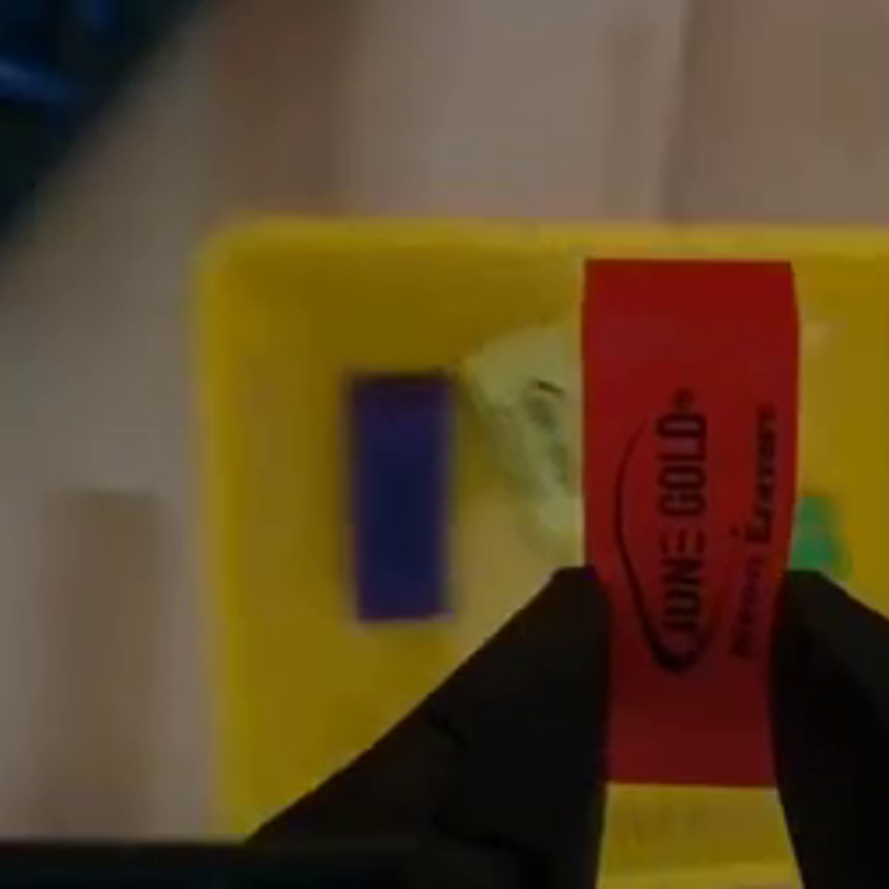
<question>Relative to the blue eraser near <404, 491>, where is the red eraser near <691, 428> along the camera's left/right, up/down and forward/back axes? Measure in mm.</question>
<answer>right by 47 millimetres; up by 12 millimetres; back by 127 millimetres</answer>
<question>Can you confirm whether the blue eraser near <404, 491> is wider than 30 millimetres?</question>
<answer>no</answer>
